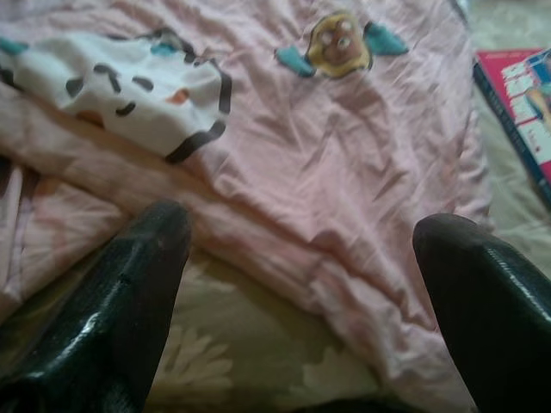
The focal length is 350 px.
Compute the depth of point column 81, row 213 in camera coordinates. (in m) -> 0.26 m
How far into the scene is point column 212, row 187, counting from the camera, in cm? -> 25 cm
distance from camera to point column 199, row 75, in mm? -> 303 mm
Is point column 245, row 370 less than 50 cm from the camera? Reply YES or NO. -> YES
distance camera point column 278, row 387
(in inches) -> 10 in
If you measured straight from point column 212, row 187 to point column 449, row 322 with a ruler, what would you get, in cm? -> 20 cm
